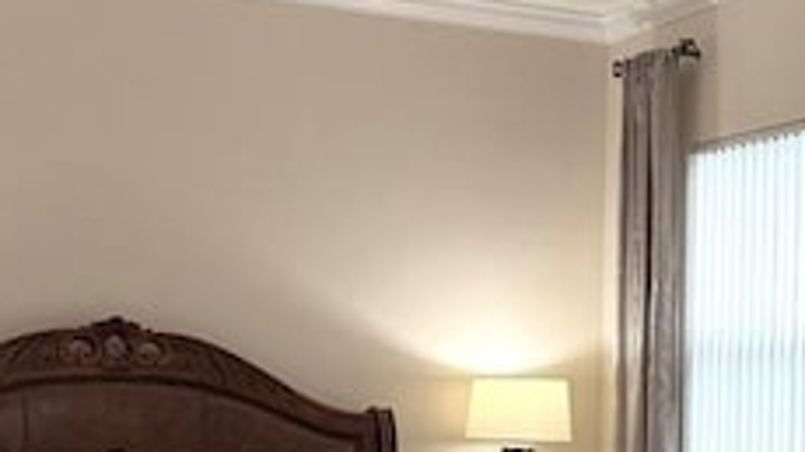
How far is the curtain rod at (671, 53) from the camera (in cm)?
575.0
